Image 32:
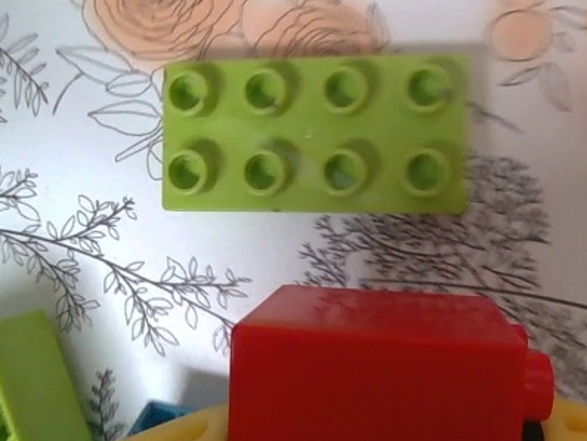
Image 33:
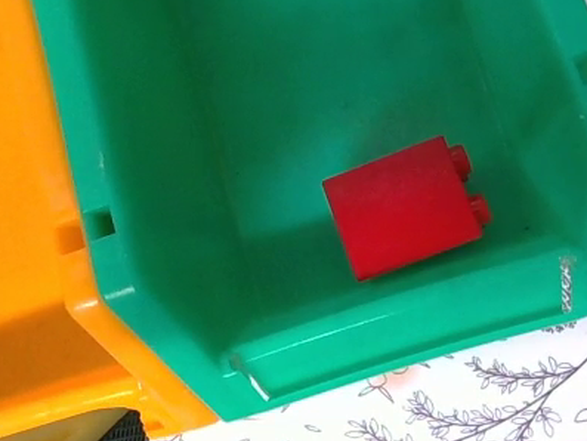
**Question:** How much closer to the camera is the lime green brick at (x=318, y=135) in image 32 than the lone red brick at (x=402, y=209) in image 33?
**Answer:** 5.2 centimetres

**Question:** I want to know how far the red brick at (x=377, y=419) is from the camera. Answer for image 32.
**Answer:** 7.4 centimetres

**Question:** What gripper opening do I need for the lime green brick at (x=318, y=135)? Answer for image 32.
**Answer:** 3.1 centimetres

